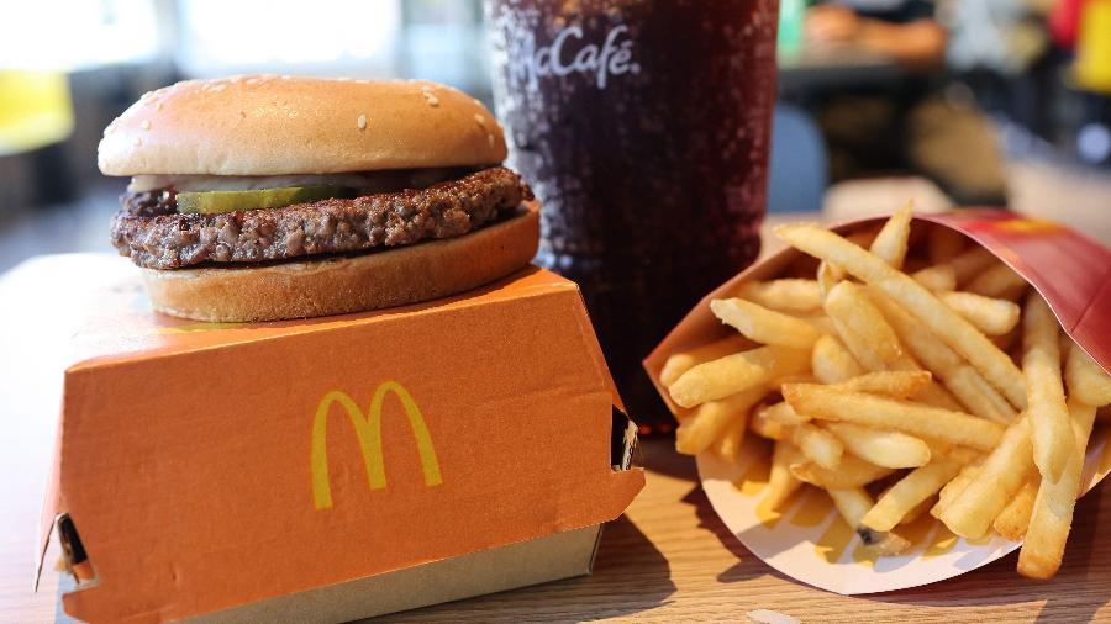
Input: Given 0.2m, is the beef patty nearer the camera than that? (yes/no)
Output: no
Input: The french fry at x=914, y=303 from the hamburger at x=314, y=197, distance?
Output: Roughly 0.150m.
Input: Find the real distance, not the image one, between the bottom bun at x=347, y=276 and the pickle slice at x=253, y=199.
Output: About 0.031m, straight-line.
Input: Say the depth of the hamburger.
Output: 0.337m or so.
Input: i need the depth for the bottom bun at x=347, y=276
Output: Approximately 0.326m.
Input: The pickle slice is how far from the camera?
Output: The camera is 0.334m from the pickle slice.
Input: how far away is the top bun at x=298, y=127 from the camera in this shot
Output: I'd say 0.325m.
